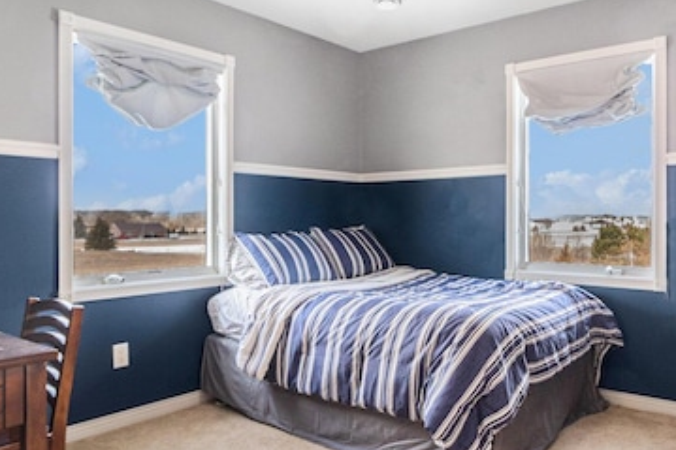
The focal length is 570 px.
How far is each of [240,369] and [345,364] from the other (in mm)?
883

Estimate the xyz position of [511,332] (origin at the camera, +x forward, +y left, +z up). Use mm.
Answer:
(2312, -738, -455)

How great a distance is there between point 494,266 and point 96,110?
2.52 meters

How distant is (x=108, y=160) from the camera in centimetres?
326

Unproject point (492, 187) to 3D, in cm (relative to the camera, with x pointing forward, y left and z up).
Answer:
(372, -105, 25)

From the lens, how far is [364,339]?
2.55 meters

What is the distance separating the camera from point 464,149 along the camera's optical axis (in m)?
3.89

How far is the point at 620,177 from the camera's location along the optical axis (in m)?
3.25

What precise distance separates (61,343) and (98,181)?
1.33 m

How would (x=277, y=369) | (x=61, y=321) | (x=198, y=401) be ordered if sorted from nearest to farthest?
(x=61, y=321) → (x=277, y=369) → (x=198, y=401)

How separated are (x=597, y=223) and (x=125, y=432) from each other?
2.92 m

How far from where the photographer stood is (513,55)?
3650 millimetres

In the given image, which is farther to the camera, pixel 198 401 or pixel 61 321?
pixel 198 401

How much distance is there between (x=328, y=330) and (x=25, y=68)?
1.89 meters

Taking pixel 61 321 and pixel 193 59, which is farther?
pixel 193 59

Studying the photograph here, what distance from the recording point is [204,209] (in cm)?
364

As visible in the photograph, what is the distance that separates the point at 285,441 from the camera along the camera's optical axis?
2858mm

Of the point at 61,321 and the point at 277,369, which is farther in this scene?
the point at 277,369

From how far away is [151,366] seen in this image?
3302 mm

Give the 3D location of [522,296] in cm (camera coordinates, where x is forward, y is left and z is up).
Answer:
(287, -98, -38)

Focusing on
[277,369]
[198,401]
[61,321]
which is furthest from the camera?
[198,401]

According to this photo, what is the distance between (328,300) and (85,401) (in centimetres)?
133

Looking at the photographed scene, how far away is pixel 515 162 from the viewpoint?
361 centimetres
